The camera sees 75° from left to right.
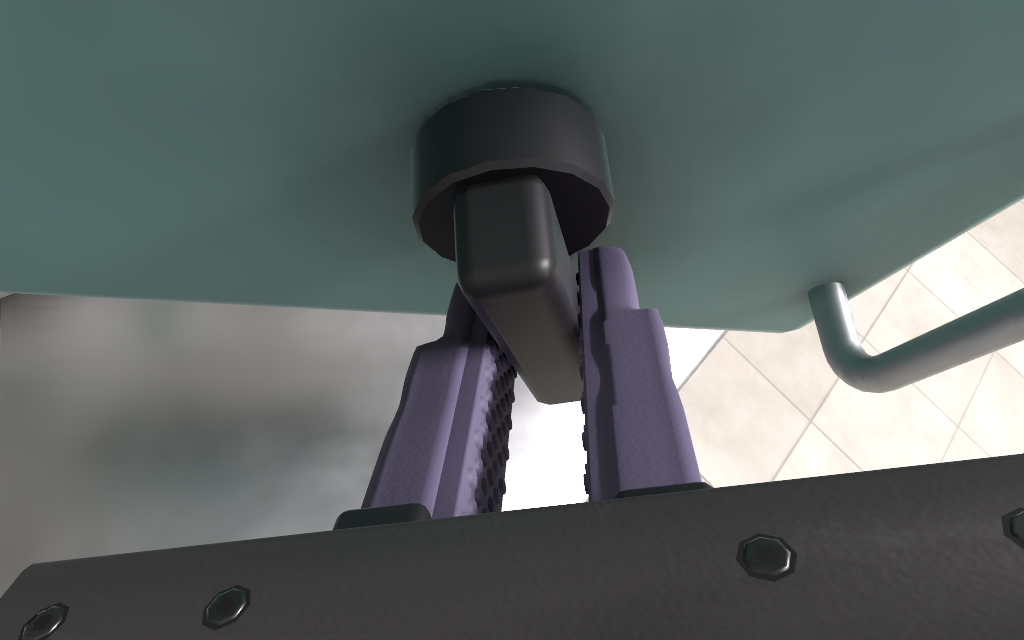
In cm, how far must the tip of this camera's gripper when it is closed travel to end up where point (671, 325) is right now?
7.7

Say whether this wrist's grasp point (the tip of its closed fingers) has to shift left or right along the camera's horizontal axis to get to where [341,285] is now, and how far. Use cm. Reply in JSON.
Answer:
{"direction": "left", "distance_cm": 5.2}

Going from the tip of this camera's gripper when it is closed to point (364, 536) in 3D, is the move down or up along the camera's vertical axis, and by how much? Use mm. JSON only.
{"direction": "down", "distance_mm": 28}

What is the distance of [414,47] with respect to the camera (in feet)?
0.333

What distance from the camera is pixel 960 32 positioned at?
107 millimetres

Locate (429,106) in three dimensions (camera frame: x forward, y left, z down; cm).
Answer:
(11.4, 1.4, -3.6)

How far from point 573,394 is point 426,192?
63 millimetres

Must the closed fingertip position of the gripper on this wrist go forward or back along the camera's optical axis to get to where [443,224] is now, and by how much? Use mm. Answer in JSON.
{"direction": "back", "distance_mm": 36}

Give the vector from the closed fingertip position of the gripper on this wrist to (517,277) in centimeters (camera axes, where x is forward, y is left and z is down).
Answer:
(-5.4, 0.7, -0.1)

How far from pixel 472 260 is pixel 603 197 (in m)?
0.027

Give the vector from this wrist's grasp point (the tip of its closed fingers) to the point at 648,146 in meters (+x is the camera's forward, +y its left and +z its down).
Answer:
(-0.024, -0.018, -0.028)

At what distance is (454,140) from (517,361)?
0.146 feet

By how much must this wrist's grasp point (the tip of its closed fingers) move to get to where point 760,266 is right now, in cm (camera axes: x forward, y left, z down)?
(2.7, -5.9, -0.9)

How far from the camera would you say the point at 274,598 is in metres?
0.064

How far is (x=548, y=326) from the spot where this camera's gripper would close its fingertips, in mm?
40

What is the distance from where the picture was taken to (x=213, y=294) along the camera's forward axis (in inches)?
6.72

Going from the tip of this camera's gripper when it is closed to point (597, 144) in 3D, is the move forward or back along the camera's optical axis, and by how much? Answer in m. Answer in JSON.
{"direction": "back", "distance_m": 0.040}

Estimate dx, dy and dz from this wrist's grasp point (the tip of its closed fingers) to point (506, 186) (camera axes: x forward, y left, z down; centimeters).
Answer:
(-4.9, 0.9, -1.5)

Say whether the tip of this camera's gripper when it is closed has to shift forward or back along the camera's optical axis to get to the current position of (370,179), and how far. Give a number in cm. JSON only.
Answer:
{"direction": "back", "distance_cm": 2.1}

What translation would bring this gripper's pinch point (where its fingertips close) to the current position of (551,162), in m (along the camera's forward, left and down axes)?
(-0.049, 0.002, -0.019)
